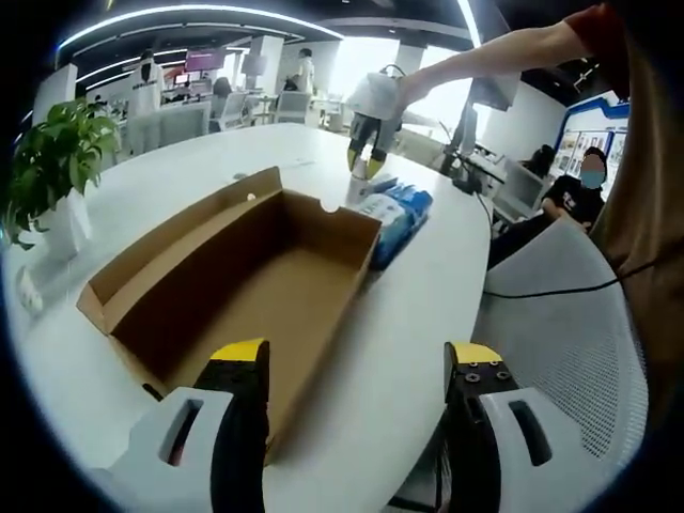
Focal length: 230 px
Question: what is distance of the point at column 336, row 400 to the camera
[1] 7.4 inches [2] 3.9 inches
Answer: 1

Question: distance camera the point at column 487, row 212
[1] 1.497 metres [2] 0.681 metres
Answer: 2

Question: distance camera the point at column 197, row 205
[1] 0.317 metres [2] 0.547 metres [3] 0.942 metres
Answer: 1

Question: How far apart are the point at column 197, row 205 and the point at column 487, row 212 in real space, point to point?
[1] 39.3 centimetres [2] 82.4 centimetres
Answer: 2

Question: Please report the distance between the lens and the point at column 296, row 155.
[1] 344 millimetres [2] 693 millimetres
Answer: 2

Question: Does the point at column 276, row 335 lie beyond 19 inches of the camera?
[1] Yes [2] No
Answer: 2

